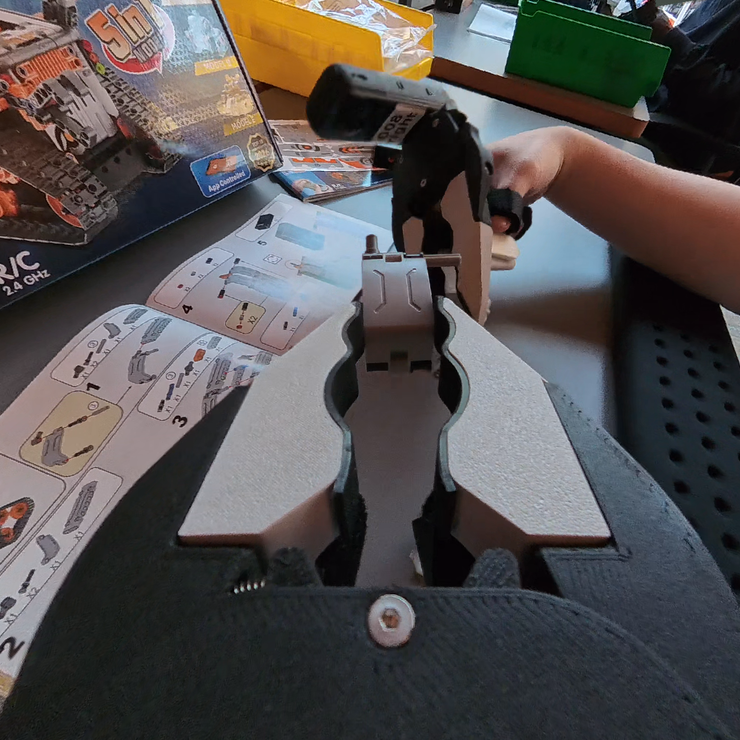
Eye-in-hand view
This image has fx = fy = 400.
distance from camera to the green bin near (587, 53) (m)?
Maybe 0.666 m.
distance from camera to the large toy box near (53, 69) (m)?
Maybe 0.237 m.
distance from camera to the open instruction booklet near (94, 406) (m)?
Maybe 0.229 m.
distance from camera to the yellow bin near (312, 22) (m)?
Maybe 0.479 m.
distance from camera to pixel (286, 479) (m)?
Maybe 0.076 m.
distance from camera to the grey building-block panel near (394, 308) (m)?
Maybe 0.134 m.
